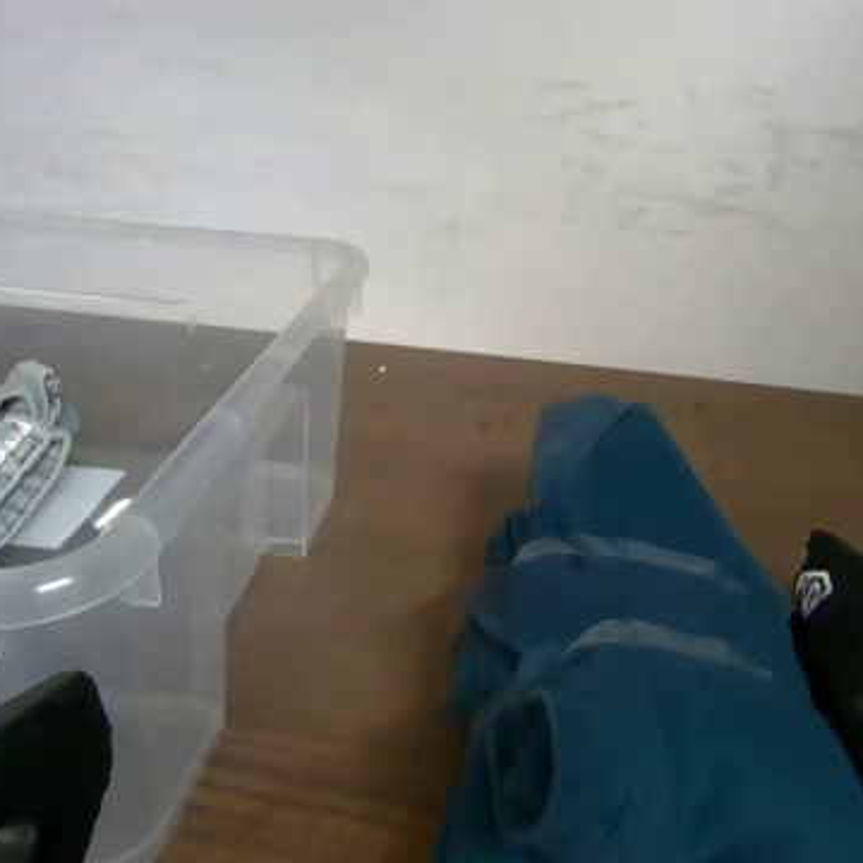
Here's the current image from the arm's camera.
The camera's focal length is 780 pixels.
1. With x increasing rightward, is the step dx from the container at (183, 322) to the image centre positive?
yes
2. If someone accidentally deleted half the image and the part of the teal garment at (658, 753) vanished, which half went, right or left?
right
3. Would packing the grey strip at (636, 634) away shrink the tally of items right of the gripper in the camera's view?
yes
